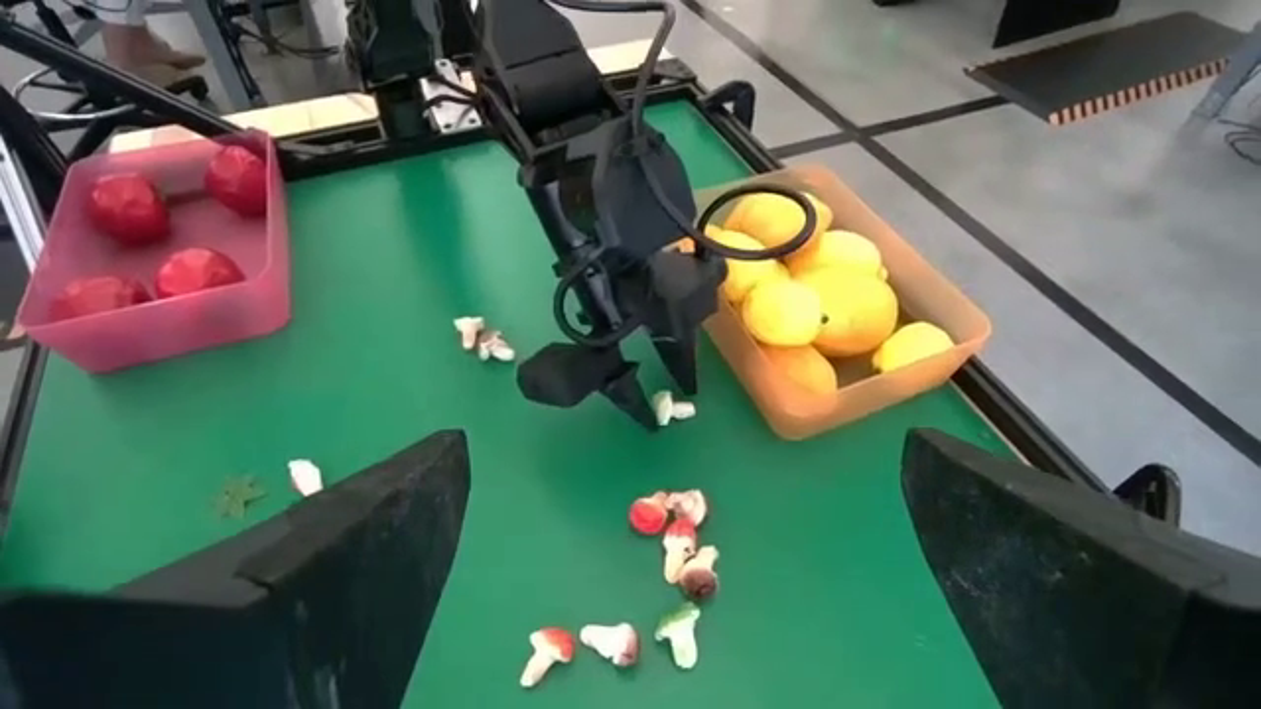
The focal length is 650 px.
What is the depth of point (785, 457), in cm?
49.6
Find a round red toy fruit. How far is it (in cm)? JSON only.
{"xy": [199, 268], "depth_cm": 55.4}
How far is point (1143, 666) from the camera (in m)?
0.062
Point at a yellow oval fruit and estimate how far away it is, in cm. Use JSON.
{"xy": [781, 312], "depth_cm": 48.1}
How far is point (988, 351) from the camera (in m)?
1.744
